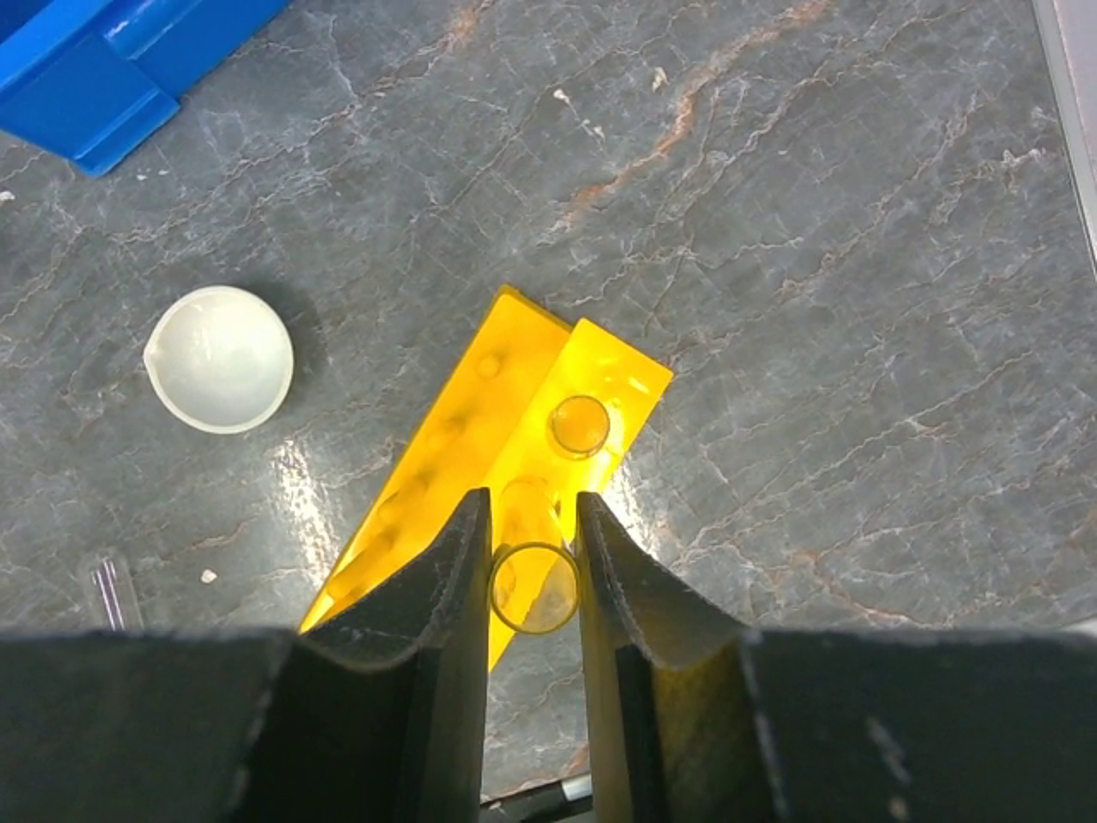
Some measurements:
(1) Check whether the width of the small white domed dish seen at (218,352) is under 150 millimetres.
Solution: yes
